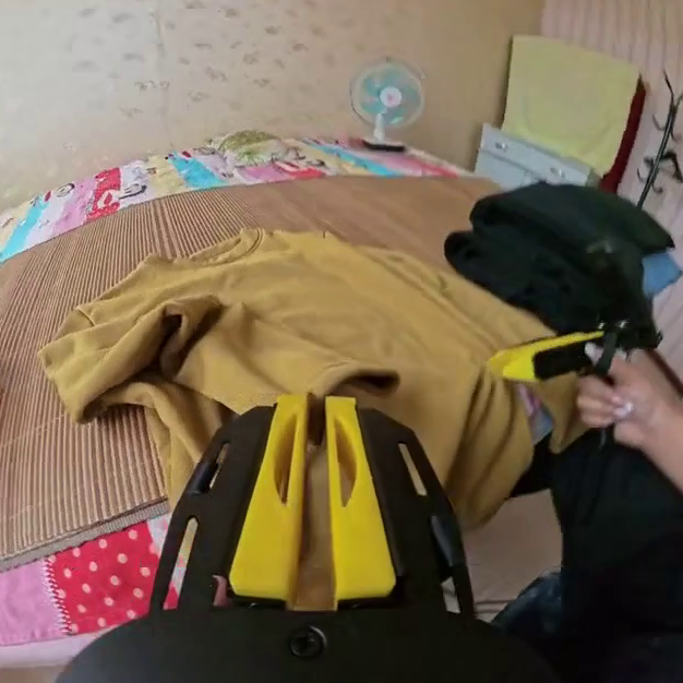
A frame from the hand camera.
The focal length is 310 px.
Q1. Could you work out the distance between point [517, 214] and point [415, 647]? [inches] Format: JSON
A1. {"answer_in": 24.8}

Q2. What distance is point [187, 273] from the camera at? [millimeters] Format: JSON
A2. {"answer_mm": 480}

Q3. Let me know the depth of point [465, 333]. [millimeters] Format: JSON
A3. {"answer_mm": 433}

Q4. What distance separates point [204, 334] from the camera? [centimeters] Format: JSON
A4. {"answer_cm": 31.3}

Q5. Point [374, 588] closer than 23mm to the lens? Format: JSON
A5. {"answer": false}

